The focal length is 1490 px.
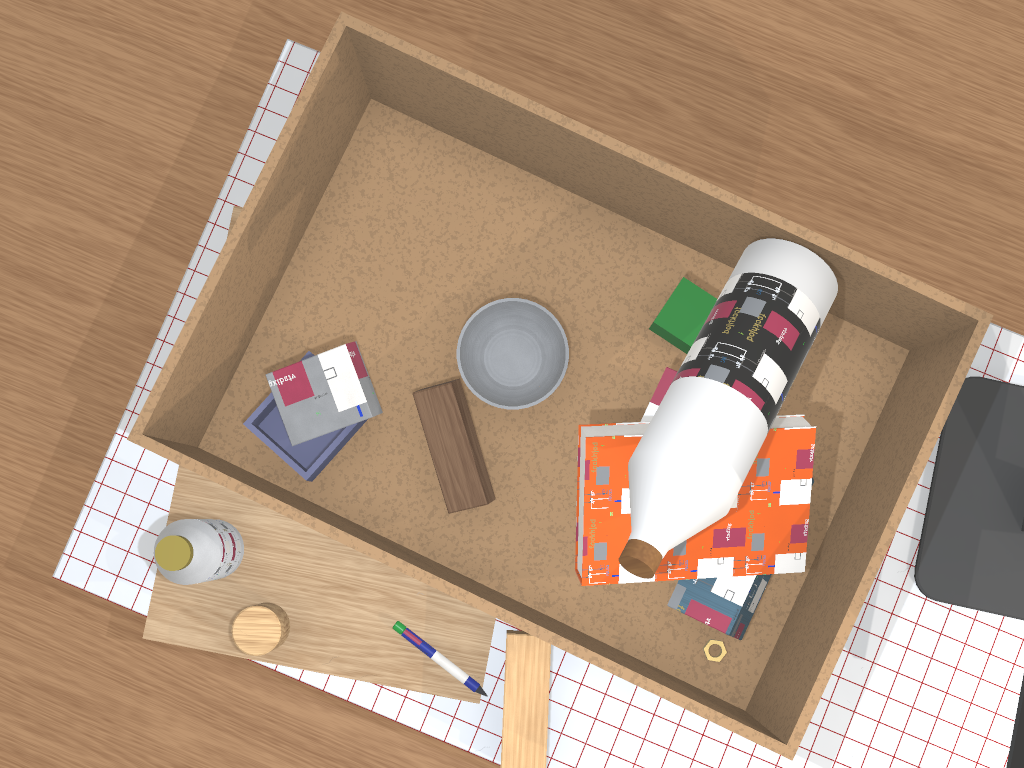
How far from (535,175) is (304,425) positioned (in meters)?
0.334

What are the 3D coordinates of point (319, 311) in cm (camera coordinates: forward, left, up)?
(144.9, 18.7, 7.1)

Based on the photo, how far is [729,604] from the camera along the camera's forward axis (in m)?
1.312

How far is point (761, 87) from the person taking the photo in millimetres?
2094

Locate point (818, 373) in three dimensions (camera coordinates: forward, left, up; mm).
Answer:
(1443, -297, 10)

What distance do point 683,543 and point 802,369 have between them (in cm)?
25.6

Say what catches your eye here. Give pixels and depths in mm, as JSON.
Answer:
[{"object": "cylinder", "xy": [260, 628], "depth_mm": 1367}, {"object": "box", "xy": [324, 393], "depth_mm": 1374}]

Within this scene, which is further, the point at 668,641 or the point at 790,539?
the point at 668,641

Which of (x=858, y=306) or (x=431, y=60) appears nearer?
(x=431, y=60)

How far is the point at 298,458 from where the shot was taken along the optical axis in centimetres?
143.3

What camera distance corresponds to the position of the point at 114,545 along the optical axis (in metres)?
1.432

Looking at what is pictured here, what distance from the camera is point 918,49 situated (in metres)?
2.099

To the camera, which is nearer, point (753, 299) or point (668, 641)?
point (753, 299)

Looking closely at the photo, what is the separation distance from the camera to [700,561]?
1294mm

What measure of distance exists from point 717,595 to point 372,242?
1.561 ft

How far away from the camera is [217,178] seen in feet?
6.836

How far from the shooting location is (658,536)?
44.93 inches

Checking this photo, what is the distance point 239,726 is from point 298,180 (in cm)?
95.2
